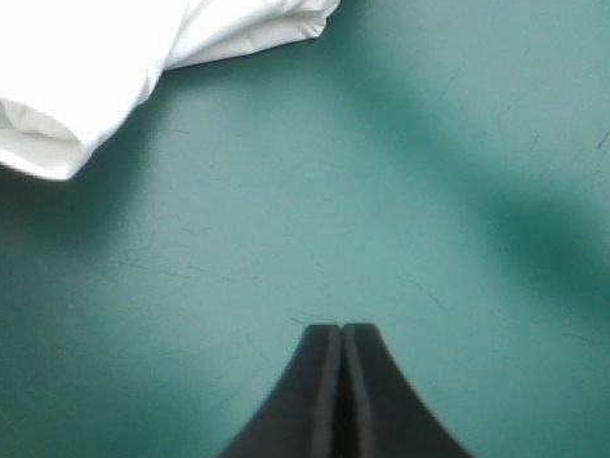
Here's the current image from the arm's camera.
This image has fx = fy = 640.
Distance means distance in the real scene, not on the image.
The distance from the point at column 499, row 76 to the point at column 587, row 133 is 7.0 cm.
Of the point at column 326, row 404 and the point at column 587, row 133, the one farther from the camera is the point at column 587, row 133.
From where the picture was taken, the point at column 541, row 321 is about 37.1 cm away.
